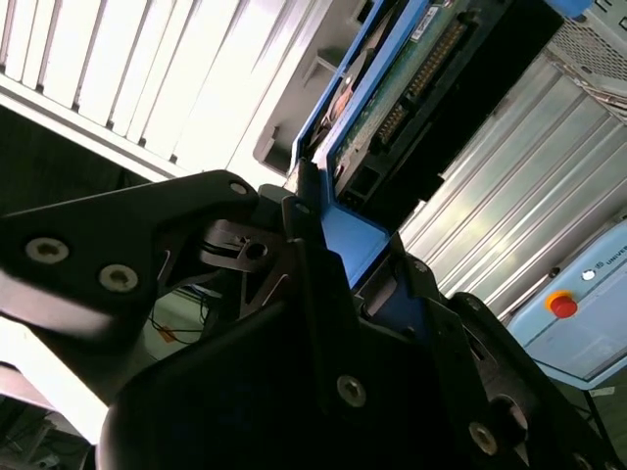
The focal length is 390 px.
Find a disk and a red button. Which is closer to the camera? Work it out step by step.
Disk: at (416, 74), depth ≈ 11.4 cm
Red button: at (561, 305), depth ≈ 49.5 cm
Comparison: 11.4 < 49.5
Closer to the camera: disk
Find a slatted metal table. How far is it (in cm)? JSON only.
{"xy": [148, 69], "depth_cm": 41.4}
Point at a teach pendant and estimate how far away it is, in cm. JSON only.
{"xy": [598, 337], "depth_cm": 56.1}
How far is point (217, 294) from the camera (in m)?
1.352
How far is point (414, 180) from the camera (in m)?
0.126
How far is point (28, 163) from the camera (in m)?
1.344
